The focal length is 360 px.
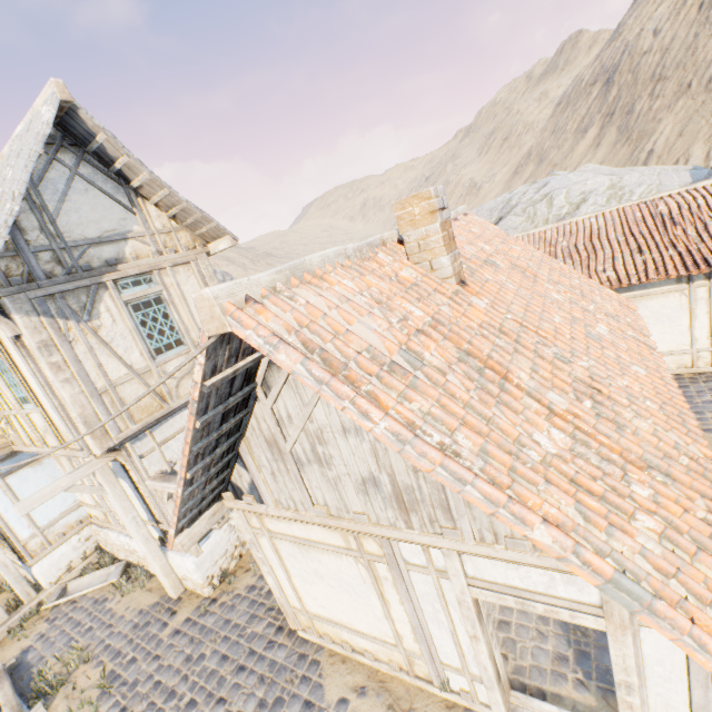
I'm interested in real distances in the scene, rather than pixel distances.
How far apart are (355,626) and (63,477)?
5.91m

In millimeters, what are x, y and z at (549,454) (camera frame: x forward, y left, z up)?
(2562, -1389, -709)

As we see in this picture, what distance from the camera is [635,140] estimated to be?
125 ft

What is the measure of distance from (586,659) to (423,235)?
19.8ft

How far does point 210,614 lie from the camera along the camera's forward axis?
291 inches

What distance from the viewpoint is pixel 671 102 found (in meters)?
36.1

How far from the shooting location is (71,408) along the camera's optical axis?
6.25m

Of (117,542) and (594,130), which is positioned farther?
(594,130)

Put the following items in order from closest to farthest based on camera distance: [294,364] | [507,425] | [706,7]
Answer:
1. [294,364]
2. [507,425]
3. [706,7]

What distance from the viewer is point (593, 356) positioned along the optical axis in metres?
4.40

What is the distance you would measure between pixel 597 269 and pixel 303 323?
1008cm

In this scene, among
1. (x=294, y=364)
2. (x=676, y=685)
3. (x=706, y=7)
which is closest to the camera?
(x=294, y=364)

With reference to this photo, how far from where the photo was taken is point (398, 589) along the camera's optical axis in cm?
441

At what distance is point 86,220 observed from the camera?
685 cm

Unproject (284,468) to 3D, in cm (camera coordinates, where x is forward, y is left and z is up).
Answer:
(439, 89, -139)

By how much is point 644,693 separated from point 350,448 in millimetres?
3466

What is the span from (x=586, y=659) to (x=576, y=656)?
116 mm

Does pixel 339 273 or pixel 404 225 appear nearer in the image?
pixel 339 273

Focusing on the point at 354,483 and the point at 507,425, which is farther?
the point at 354,483

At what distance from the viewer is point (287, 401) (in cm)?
384

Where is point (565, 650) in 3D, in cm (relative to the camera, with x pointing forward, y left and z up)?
(496, -292, -410)

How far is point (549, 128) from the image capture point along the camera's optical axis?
6125cm

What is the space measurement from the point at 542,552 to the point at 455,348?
190 cm
